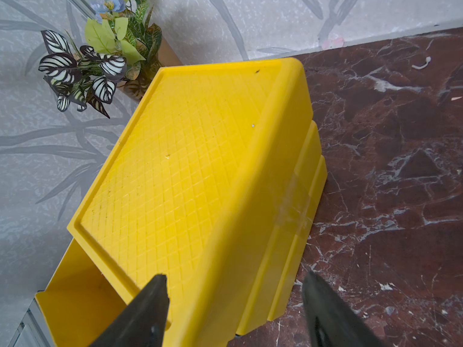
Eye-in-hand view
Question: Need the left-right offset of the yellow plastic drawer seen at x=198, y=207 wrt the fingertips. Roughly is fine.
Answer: left by 3 cm

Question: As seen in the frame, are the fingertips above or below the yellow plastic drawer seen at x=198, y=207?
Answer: below

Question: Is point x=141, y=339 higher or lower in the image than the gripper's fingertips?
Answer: lower

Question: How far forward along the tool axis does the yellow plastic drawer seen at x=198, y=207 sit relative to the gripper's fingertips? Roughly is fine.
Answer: about 6 cm

